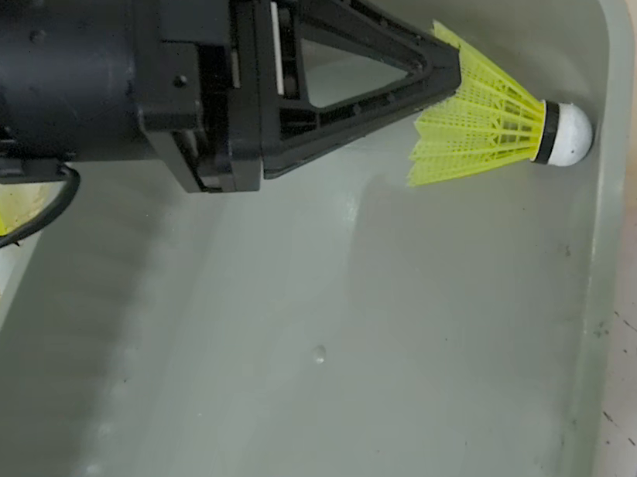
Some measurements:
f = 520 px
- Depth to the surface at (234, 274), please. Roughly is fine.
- Around 296 millimeters.
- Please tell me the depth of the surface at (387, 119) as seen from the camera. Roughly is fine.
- 182 millimeters.
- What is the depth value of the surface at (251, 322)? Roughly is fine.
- The camera is 283 millimeters from the surface at (251, 322).
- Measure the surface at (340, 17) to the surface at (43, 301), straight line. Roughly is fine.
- Roughly 193 millimeters in a straight line.
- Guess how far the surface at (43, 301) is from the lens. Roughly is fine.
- 285 millimeters or so.
